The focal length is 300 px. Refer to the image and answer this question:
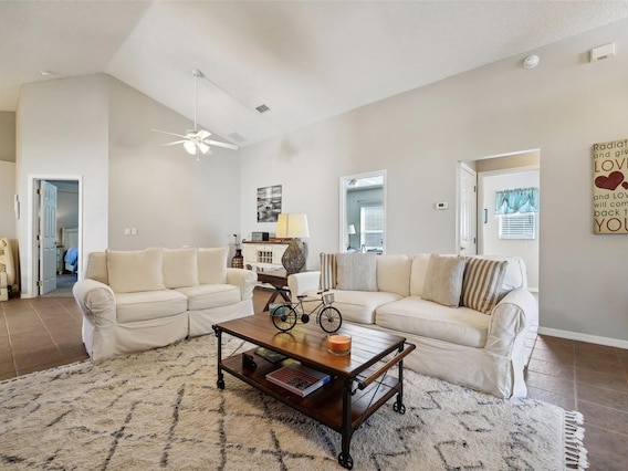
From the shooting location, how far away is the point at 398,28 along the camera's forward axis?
10.2 ft

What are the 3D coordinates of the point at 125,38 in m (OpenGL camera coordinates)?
(-2.65, 2.78, -4.21)

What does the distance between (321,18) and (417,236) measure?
113 inches

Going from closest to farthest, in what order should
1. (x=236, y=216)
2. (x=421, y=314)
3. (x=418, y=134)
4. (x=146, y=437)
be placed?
(x=146, y=437)
(x=421, y=314)
(x=418, y=134)
(x=236, y=216)

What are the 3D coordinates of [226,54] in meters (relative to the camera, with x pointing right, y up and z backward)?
(-1.19, 2.45, -4.04)

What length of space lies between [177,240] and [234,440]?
5042 millimetres

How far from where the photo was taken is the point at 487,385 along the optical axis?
197cm

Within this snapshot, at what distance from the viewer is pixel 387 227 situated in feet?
14.5

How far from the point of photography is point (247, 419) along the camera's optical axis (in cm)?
170

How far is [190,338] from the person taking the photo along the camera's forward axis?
302 cm

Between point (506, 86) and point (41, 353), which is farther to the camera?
point (506, 86)

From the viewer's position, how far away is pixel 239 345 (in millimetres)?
2826

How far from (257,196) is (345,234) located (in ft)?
7.91

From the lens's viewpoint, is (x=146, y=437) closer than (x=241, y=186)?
Yes

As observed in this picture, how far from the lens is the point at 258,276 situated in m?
3.80

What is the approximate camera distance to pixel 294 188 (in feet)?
18.7

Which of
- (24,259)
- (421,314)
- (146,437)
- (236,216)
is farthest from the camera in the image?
(236,216)

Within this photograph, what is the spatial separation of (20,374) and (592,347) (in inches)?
194

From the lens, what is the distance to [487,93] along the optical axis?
3557 mm

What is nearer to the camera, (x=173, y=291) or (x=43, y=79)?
(x=173, y=291)

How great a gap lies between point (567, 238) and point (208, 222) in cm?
590

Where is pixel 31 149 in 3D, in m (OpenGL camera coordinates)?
(-4.55, 1.38, -4.84)

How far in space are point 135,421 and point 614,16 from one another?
501cm
